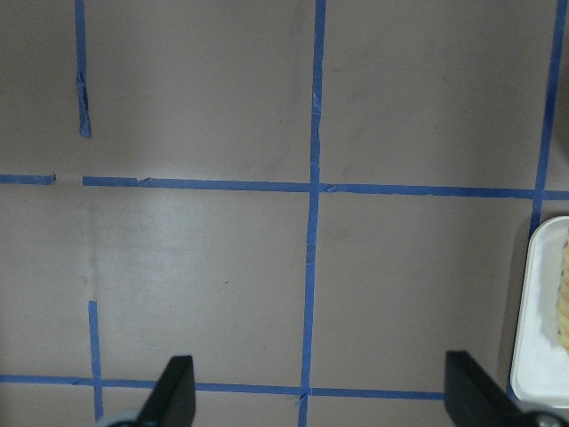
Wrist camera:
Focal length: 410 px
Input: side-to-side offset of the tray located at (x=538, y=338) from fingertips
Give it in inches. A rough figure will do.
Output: Right 11 in.
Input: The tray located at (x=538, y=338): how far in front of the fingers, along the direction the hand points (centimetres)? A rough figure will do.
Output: 29 cm.
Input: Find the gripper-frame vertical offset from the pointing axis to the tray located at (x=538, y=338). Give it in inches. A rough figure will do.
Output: Down 5 in.
